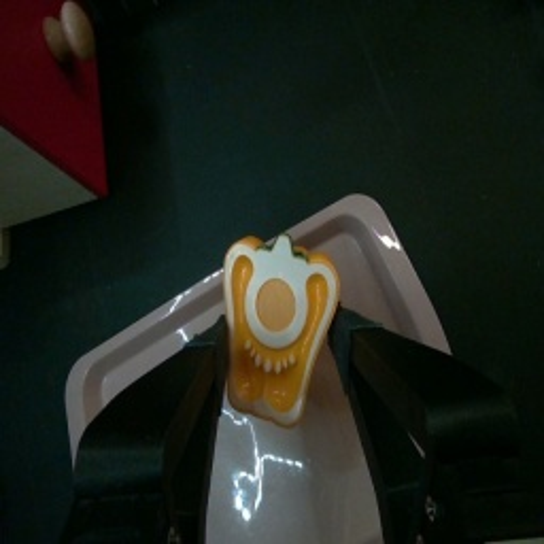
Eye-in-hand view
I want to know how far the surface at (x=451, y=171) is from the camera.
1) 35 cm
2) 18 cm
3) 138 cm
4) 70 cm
2) 18 cm
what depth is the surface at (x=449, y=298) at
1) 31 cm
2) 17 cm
2) 17 cm
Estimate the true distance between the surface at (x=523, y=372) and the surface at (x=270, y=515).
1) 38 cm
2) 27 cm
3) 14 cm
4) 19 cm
3) 14 cm
